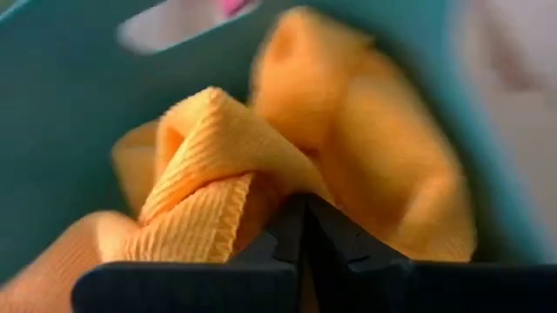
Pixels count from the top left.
Q: Would you say pixel (210,63) or the orange towels at (209,156) is farther from the camera? Answer in a sentence.
A: Of the pair pixel (210,63) and the orange towels at (209,156), the one farther out is pixel (210,63).
Q: Say the depth of pixel (259,161). Answer in a sentence.
A: The distance between the lens and pixel (259,161) is 9.0 cm.
Q: Please report the distance between the lens and pixel (265,196). Answer in a sentence.
A: Pixel (265,196) has a depth from the camera of 9.2 cm.
Q: please estimate depth for pixel (296,105)
Answer in a sentence.
A: Pixel (296,105) is at a depth of 11.1 cm.
Q: Any idea how far pixel (259,161) is from the orange towels at (209,156)? Answer in a sentence.
A: The vector from pixel (259,161) to the orange towels at (209,156) has a length of 1.6 cm.
Q: pixel (270,196) further from lens than pixel (56,69)
(Y/N)
A: N.
Q: Is the camera more than 8 cm away from pixel (522,187)? (Y/N)
A: Y.
